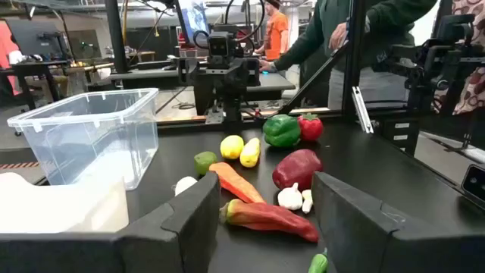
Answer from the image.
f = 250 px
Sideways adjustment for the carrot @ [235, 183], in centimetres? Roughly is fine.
3 cm left.

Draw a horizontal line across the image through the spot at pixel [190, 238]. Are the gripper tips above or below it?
Above.

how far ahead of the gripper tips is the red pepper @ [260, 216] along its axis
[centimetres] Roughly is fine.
Approx. 17 cm.

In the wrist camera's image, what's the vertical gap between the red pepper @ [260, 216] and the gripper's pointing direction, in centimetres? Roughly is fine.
15 cm down.

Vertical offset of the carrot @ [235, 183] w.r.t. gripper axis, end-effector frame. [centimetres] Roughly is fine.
15 cm down.

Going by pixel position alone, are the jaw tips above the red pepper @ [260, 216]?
Yes.

